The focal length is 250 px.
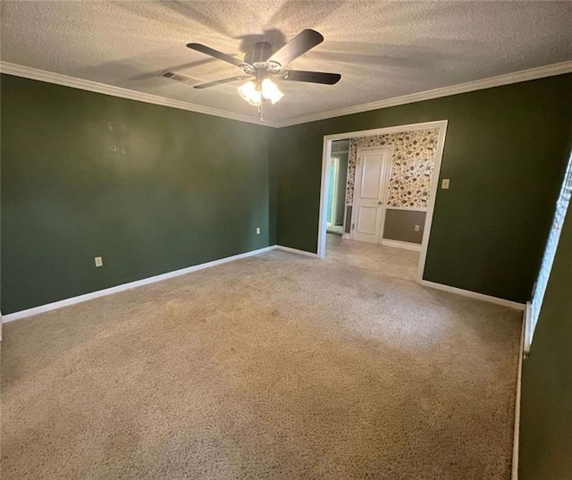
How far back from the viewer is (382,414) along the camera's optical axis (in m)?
1.53

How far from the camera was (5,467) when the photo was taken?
48.1 inches

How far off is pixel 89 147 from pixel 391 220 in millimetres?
5318

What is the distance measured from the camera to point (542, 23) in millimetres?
1597

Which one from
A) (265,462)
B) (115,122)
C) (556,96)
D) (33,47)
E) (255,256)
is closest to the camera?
(265,462)

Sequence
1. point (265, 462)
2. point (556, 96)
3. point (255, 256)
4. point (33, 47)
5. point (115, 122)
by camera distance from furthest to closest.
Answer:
point (255, 256) → point (115, 122) → point (556, 96) → point (33, 47) → point (265, 462)

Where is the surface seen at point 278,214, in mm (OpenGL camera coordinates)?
(-150, 494, -5000)

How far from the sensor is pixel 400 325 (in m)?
2.47

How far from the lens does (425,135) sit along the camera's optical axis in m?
5.03

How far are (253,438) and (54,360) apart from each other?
67.1 inches

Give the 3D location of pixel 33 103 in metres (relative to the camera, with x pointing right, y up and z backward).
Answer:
(-2.40, 1.30, -2.40)

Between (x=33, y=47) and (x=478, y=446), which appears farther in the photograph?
(x=33, y=47)

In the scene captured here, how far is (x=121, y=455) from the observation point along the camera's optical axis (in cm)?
129

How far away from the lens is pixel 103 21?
163 cm

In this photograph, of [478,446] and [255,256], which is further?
[255,256]

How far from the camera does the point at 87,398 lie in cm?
163

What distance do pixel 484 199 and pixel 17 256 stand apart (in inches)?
194

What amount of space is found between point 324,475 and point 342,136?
12.7 feet

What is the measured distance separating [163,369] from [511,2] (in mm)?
3173

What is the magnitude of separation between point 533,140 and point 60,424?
173 inches

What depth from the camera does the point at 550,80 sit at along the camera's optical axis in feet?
7.72

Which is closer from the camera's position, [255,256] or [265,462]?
[265,462]

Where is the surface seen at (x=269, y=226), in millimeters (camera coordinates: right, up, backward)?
(-323, 262, -4953)
